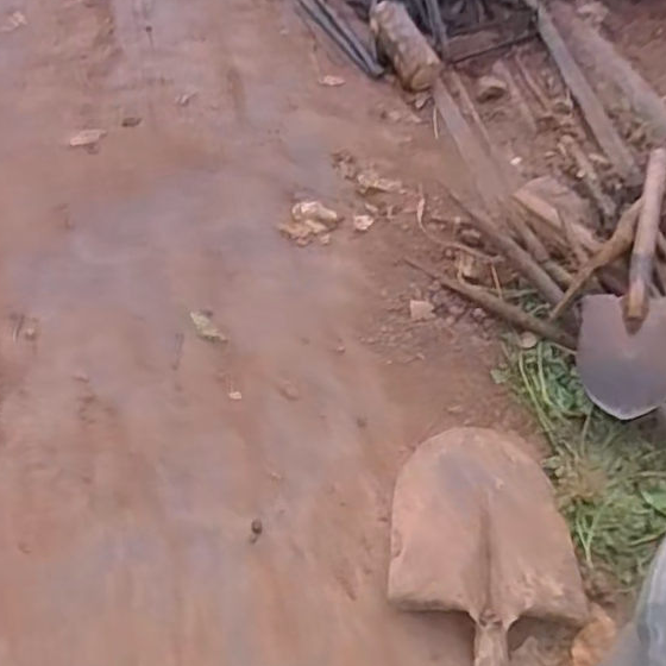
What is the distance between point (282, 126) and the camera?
4.826 ft

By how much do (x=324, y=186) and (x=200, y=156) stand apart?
0.237 m

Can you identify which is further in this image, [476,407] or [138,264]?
[138,264]

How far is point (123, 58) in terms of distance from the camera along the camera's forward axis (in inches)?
64.34

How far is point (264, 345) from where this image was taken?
1.133 meters

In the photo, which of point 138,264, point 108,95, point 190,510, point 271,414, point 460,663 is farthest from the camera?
point 108,95

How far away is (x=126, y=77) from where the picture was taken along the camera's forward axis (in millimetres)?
1572

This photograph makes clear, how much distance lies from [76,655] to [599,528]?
66.6 centimetres

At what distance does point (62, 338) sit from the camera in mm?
1162

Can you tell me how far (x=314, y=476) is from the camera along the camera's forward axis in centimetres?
99.4

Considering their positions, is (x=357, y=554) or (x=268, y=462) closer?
(x=357, y=554)

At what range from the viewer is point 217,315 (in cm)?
115.9

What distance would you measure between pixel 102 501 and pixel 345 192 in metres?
0.705

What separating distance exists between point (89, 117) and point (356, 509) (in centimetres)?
102.0

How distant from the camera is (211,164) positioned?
53.74 inches

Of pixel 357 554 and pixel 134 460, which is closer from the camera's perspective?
pixel 357 554

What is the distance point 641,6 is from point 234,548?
5.168 ft

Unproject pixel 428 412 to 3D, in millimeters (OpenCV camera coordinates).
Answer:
(138, 115, 1072)

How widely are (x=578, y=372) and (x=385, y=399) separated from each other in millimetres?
279

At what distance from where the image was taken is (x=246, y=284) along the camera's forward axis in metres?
1.205

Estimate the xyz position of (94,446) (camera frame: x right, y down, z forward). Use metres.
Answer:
(-0.346, 0.165, 1.049)

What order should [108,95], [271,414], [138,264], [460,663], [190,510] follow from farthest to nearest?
[108,95], [138,264], [271,414], [190,510], [460,663]

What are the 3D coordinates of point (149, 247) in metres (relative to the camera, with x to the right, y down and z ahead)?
(-0.306, -0.141, 1.224)
